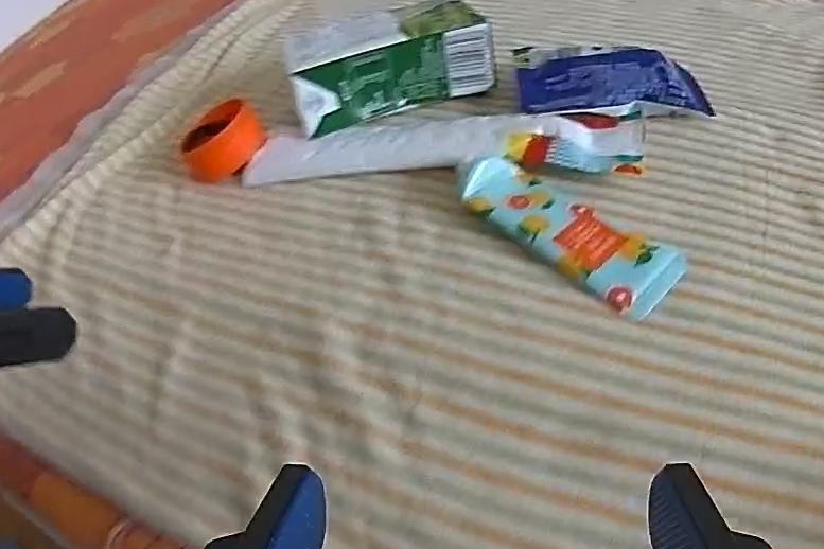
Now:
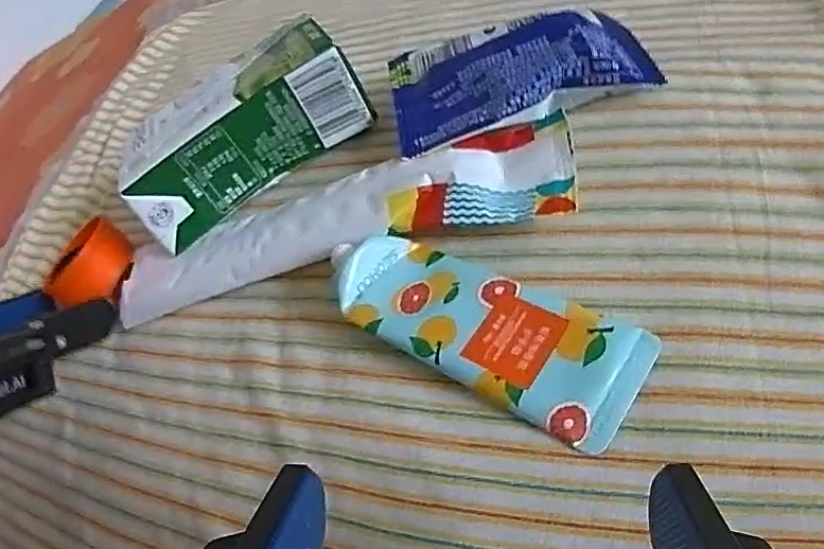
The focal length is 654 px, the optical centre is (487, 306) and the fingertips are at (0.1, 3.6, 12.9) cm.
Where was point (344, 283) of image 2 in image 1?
[468, 180]
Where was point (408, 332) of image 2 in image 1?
[514, 220]
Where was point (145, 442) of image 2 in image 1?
[264, 264]
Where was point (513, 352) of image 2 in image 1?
[588, 247]
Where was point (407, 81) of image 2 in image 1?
[526, 66]
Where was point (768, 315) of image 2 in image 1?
[760, 266]
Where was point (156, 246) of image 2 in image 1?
[295, 128]
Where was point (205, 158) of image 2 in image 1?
[364, 71]
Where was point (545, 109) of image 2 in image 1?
[628, 110]
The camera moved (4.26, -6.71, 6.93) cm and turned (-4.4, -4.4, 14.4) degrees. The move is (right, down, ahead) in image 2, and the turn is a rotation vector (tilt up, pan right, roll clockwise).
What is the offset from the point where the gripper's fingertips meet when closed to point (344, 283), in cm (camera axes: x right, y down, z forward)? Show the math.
Match in image 1: (468, 180)
Lens distortion: small
Corrected for the turn = (468, 180) rotated by (4.4, 4.4, -14.4) degrees = (480, 130)
Disparity in y = 130 - 283 = -153 px
Pixels from centre = 130 - 306 = -176 px
Depth = (focal length × move down - pixels from centre × move ahead) / disparity = (654 × (-6.71) - (-176) × 6.93) / (-153) = (-4388.34 - (-1219.68)) / (-153) = -3168.66 / (-153) = 20.7 cm
Right of the camera = (x - centre x) × depth / focal length = (344 - 487) × 20.7 / 654 = -4.5 cm
Down from the camera = (y - centre y) × depth / focal length = (283 - 306) × 20.7 / 654 = -0.7 cm
From the fingertips = (right, down, depth) - fingertips = (-4.5, -0.7, 20.7) - (0.1, 3.6, 12.9) = (-4.6, -4.3, 7.8) cm
If I closed now, would that point be between the fingertips? no
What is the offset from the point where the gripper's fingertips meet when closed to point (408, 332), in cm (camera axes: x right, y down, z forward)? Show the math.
Match in image 1: (514, 220)
Lens distortion: small
Corrected for the turn = (514, 220) rotated by (4.4, 4.4, -14.4) degrees = (536, 158)
Disparity in y = 158 - 332 = -174 px
Pixels from centre = 158 - 306 = -148 px
Depth = (focal length × move down - pixels from centre × move ahead) / disparity = (654 × (-6.71) - (-148) × 6.93) / (-174) = (-4388.34 - (-1025.64)) / (-174) = -3362.7 / (-174) = 19.3 cm
Right of the camera = (x - centre x) × depth / focal length = (408 - 487) × 19.3 / 654 = -2.3 cm
Down from the camera = (y - centre y) × depth / focal length = (332 - 306) × 19.3 / 654 = 0.8 cm
From the fingertips = (right, down, depth) - fingertips = (-2.3, 0.8, 19.3) - (0.1, 3.6, 12.9) = (-2.4, -2.8, 6.4) cm
If I closed now, would that point be between the fingertips? no
